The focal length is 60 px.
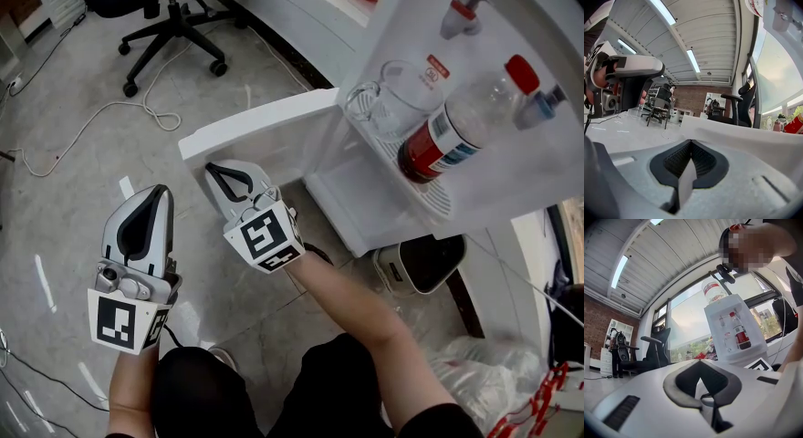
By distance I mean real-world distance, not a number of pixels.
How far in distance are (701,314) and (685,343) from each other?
664 mm

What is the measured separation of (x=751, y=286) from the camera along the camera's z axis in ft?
2.725

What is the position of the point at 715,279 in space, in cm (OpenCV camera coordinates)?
(25.0, -59.6, 63.6)

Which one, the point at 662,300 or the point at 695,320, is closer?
the point at 695,320

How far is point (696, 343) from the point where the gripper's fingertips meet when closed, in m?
1.051

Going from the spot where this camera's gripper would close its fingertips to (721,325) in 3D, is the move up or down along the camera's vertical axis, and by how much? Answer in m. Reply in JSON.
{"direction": "up", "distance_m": 0.075}

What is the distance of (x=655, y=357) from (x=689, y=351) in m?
0.522

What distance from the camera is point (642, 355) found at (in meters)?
1.709

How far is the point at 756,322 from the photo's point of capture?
274mm

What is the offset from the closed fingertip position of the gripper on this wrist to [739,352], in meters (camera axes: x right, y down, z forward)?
(0.215, 0.070, 0.161)

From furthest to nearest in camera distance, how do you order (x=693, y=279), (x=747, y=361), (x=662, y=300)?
(x=662, y=300)
(x=693, y=279)
(x=747, y=361)

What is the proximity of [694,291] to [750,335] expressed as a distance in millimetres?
1777

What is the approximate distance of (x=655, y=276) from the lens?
65.31 inches

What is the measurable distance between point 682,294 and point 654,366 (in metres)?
2.105

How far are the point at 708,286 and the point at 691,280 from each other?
155.6 cm

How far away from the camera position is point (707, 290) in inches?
24.01

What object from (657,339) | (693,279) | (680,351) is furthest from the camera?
(693,279)

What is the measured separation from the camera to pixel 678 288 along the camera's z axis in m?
1.968

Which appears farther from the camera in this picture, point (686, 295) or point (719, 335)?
point (686, 295)

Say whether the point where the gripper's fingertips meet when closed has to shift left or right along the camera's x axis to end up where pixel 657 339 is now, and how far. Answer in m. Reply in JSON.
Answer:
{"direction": "left", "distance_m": 0.622}

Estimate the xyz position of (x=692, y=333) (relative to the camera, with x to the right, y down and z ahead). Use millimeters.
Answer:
(-22, 97, 1255)

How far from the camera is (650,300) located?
2.478 m

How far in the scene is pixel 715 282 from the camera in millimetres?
587

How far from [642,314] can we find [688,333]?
10.165 ft

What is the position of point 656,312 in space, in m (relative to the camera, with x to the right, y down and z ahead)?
(-1.691, -0.720, 2.675)

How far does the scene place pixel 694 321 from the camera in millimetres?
1313

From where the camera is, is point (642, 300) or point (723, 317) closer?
point (723, 317)
